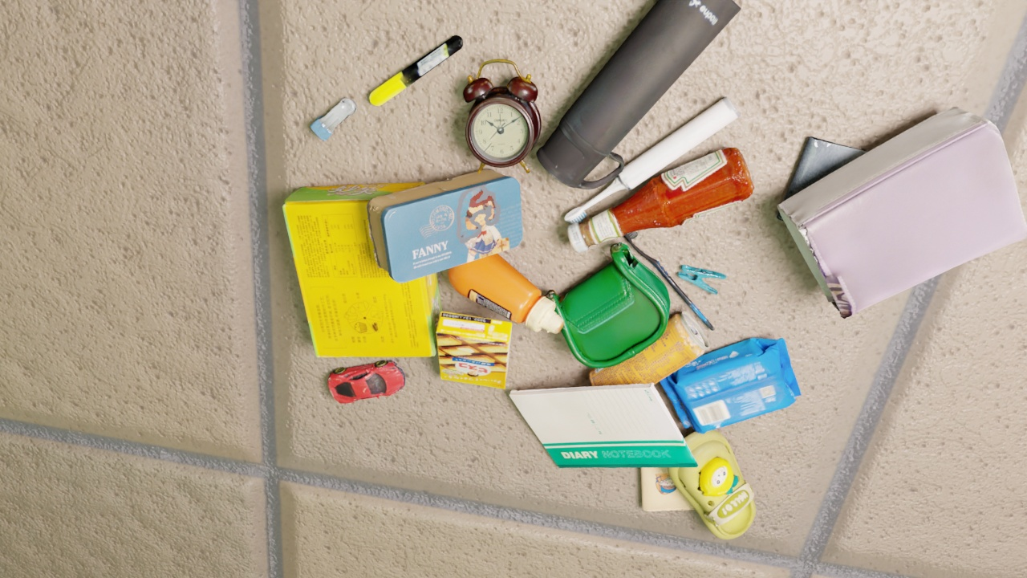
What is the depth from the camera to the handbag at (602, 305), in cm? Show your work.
Edges: (571, 352), (661, 280)
True size parallel to the image plane: about 13.8 cm
Size in pixels = sqrt((661 - 571)^2 + (352 - 280)^2) = 115 px
Focal length: about 740 px
Distance = focal length * true size / size in pixels = 740 * 13.8 / 115 = 88.8 cm
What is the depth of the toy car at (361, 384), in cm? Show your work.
Edges: (328, 388), (404, 373)
True size parallel to the image plane: about 10.5 cm
Size in pixels = sqrt((404 - 328)^2 + (388 - 373)^2) = 77 px
Distance = focal length * true size / size in pixels = 740 * 10.5 / 77 = 100.9 cm
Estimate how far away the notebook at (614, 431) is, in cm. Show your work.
Edges: (509, 394), (696, 466)
True size parallel to the image plane: about 25.6 cm
Size in pixels = sqrt((696 - 509)^2 + (466 - 394)^2) = 200 px
Distance = focal length * true size / size in pixels = 740 * 25.6 / 200 = 94.7 cm
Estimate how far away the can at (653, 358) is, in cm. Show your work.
Edges: (592, 385), (694, 316)
True size parallel to the image plane: about 15.2 cm
Size in pixels = sqrt((694 - 592)^2 + (385 - 316)^2) = 123 px
Distance = focal length * true size / size in pixels = 740 * 15.2 / 123 = 91.4 cm
